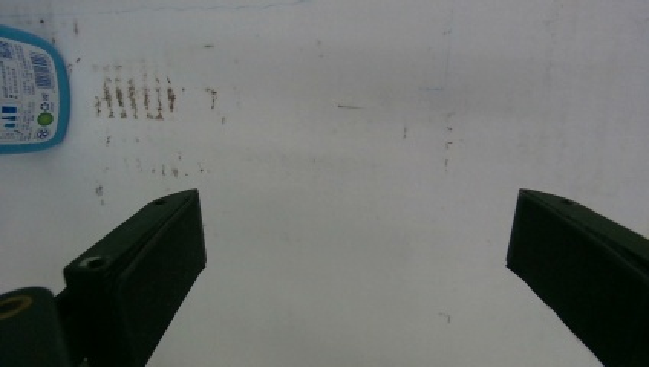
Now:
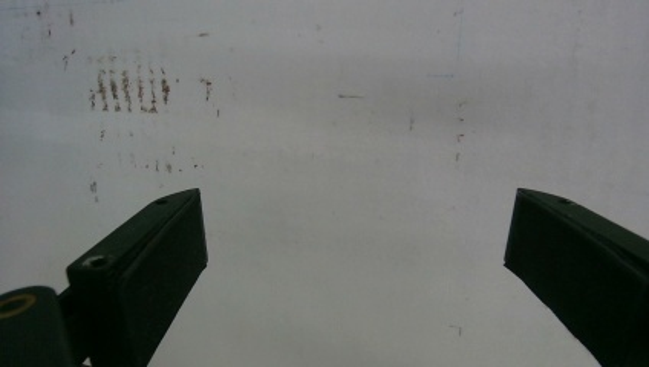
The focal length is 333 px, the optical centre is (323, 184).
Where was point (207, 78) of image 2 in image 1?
[212, 88]
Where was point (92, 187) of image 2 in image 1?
[98, 190]
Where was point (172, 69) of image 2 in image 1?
[177, 78]
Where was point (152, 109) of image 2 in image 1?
[158, 116]
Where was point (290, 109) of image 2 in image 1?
[292, 117]
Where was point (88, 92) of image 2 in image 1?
[93, 99]
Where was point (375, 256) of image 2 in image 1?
[372, 252]
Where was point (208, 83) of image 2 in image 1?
[214, 92]
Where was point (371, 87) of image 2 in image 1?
[368, 99]
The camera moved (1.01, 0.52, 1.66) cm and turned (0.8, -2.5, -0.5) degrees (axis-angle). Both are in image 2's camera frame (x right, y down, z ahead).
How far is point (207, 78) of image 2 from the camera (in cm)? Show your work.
In image 1: (212, 88)
Lens distortion: small
Corrected for the turn = (212, 88) rotated by (-0.8, 2.5, 0.5) degrees = (229, 93)
Shift in x = 229 - 207 = 22 px
Pixels from centre = 229 - 323 = -94 px
Depth = (focal length * move right - pixels from centre * move ahead) / shift = (333 * 1.01 - (-94) * 1.66) / 22 = (336.33 - (-156.04)) / 22 = 492.37 / 22 = 22.4 cm
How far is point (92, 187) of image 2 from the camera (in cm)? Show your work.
In image 1: (98, 190)
Lens distortion: small
Corrected for the turn = (98, 190) rotated by (-0.8, 2.5, 0.5) degrees = (118, 193)
Shift in x = 118 - 92 = 26 px
Pixels from centre = 118 - 323 = -205 px
Depth = (focal length * move right - pixels from centre * move ahead) / shift = (333 * 1.01 - (-205) * 1.66) / 26 = (336.33 - (-340.3)) / 26 = 676.63 / 26 = 26.0 cm
